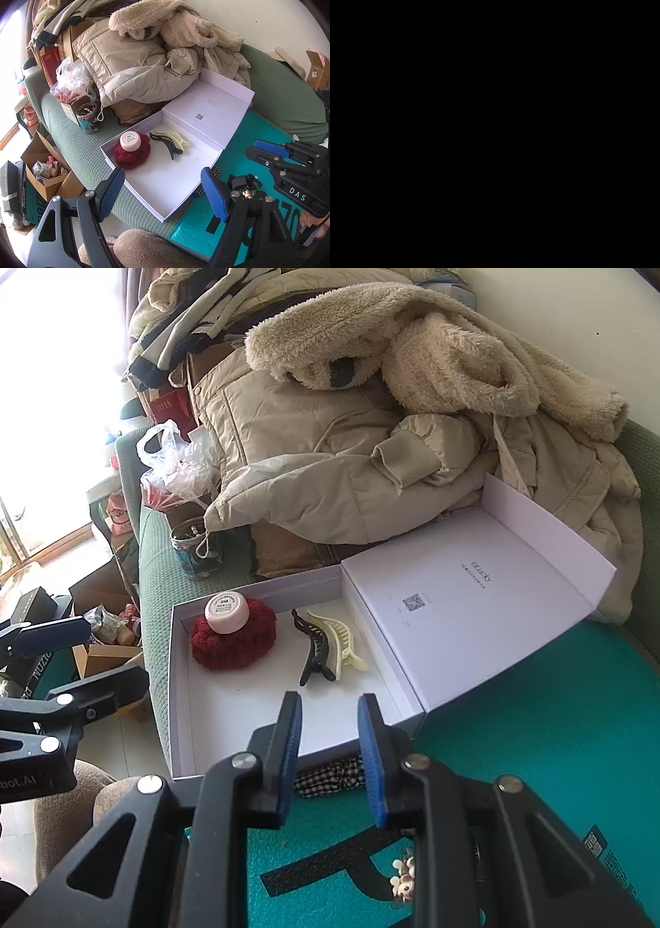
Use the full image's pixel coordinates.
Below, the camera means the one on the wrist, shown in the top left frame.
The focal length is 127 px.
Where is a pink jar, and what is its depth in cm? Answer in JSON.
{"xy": [130, 140], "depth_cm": 29.0}
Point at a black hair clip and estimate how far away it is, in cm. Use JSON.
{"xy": [168, 144], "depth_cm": 35.3}
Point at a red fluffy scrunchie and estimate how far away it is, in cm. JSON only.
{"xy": [131, 154], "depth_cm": 29.4}
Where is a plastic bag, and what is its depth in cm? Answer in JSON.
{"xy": [71, 77], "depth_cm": 31.8}
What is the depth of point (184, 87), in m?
0.412
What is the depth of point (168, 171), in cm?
31.2
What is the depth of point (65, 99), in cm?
30.7
